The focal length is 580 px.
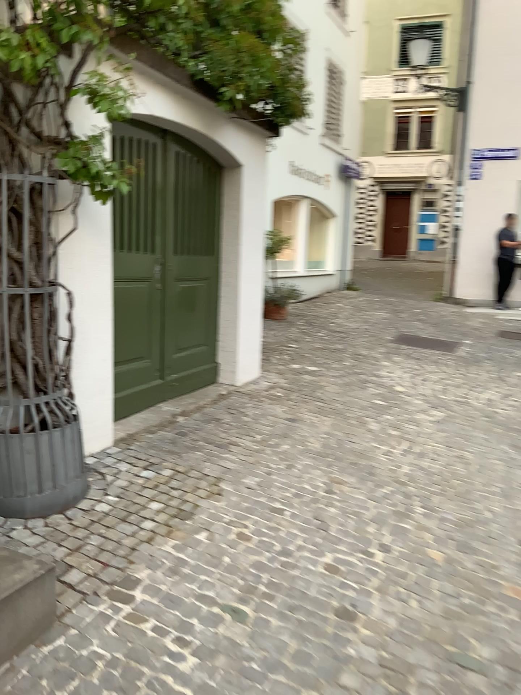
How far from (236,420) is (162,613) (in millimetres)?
2074

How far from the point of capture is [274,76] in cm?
418

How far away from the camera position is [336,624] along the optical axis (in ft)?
6.90

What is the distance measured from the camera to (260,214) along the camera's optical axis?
4867 mm

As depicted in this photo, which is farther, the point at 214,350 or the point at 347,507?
the point at 214,350

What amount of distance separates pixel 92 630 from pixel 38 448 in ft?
2.94

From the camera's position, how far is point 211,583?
2246 millimetres

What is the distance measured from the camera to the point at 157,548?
7.99 feet

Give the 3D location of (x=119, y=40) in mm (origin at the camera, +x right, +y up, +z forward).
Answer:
(-766, 1641, 3117)

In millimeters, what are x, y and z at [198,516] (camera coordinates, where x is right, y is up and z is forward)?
(-299, -801, 2721)

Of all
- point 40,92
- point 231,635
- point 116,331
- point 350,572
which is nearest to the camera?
point 231,635

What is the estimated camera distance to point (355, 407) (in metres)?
4.67

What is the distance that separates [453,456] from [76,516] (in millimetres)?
2466

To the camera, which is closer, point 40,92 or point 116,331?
point 40,92

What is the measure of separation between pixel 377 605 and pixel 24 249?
210cm

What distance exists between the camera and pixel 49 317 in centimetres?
268

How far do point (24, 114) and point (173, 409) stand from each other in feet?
7.18

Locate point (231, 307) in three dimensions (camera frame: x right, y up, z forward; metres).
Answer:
(-0.26, 0.32, 4.81)

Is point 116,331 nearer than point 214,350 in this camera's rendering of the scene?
Yes

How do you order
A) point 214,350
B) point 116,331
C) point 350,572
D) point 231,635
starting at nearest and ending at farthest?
1. point 231,635
2. point 350,572
3. point 116,331
4. point 214,350

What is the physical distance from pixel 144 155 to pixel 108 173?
118cm

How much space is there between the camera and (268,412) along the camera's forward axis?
14.2ft

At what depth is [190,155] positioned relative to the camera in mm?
4219
